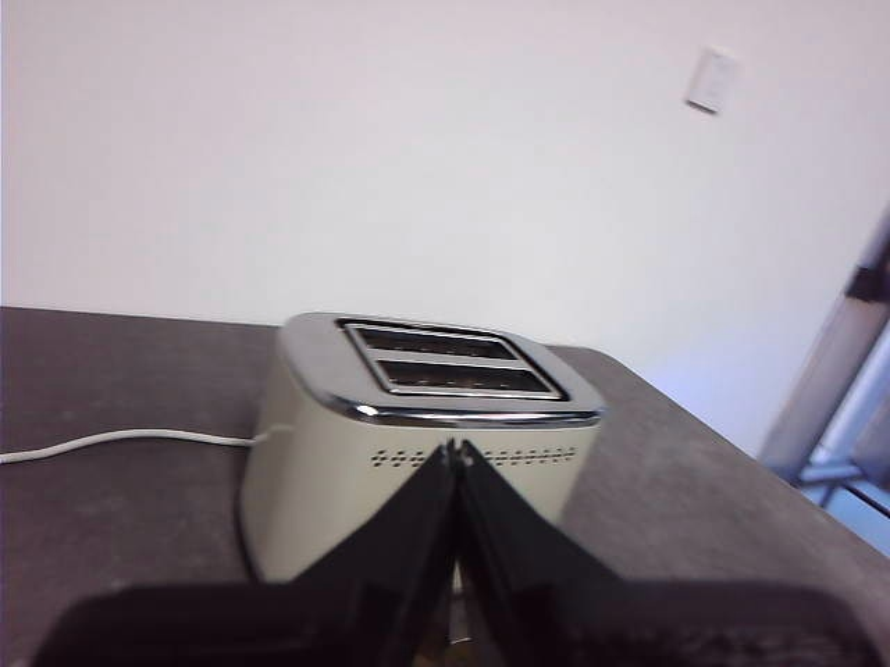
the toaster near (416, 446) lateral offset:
Left by 25 mm.
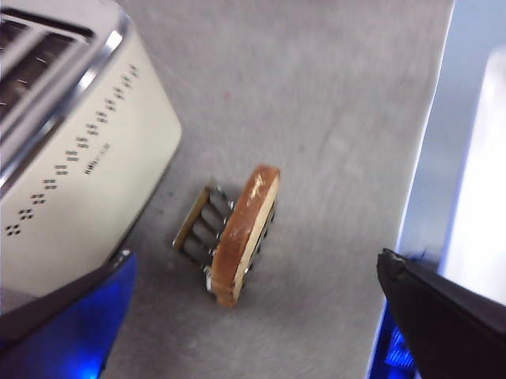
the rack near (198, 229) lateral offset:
Left by 61 mm.
